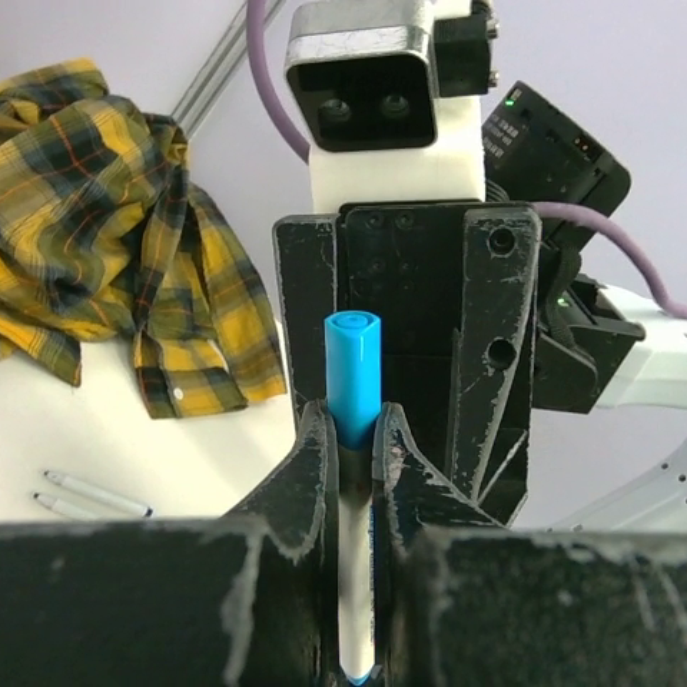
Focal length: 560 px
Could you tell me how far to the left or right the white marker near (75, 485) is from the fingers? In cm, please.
21.5 centimeters to the left
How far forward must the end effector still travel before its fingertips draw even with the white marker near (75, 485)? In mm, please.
102 millimeters
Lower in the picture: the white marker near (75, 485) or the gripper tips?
the white marker near (75, 485)
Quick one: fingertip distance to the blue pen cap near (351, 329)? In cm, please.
3.5 centimeters
